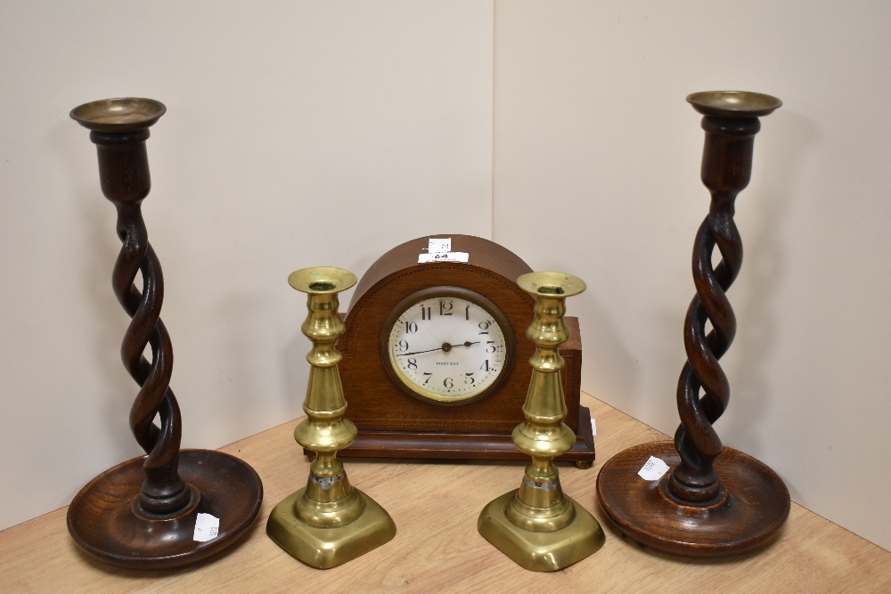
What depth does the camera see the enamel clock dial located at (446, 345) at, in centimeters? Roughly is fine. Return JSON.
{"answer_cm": 96}
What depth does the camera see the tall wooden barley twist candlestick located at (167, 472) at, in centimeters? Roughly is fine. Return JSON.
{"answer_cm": 90}
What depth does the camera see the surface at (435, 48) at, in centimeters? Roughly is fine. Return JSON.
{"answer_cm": 106}
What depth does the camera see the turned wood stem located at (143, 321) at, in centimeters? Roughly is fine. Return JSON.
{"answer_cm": 86}
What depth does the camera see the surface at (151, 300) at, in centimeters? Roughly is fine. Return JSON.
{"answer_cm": 86}
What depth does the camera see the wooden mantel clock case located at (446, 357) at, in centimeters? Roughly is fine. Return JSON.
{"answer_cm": 97}
